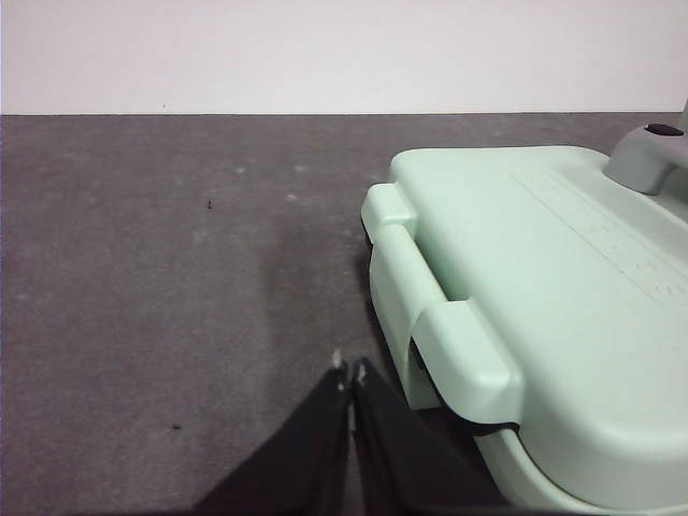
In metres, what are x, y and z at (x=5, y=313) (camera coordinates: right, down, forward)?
(-0.219, 0.035, 0.310)

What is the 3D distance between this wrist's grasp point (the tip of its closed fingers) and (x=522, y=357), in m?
0.084

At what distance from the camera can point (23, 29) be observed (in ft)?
1.812

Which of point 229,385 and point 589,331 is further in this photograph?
point 229,385

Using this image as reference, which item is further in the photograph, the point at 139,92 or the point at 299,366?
the point at 139,92

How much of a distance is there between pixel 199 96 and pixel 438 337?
553 millimetres

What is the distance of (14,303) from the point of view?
318 millimetres

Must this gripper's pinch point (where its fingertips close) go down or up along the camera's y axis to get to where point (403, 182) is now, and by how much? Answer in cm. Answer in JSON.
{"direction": "up", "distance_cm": 7.8}

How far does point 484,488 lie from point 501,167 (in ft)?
0.925

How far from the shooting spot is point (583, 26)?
709 mm

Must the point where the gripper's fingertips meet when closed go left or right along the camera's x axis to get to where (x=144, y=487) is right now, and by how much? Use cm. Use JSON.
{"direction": "left", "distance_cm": 9.5}

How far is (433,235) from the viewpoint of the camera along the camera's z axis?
260 millimetres

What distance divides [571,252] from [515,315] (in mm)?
63

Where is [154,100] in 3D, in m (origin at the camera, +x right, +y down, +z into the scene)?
(-0.253, -0.203, 0.628)

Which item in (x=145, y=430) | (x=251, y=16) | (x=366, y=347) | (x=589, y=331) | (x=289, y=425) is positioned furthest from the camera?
(x=251, y=16)

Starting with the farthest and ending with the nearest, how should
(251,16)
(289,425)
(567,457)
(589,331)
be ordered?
(251,16) → (589,331) → (567,457) → (289,425)

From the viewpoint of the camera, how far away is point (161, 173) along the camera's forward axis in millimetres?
491

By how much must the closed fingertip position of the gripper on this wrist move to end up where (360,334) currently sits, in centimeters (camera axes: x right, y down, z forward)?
(0.4, 1.9, 18.9)

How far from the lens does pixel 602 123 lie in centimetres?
72.1

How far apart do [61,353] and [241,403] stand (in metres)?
0.113

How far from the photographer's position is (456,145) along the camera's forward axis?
615mm

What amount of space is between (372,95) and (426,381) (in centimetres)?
54.4

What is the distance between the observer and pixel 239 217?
42.7 centimetres

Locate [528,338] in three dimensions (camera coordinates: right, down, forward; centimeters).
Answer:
(6.7, 3.0, 18.5)

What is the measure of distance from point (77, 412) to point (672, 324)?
10.97 inches

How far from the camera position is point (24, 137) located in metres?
0.550

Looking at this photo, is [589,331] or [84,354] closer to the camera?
[589,331]
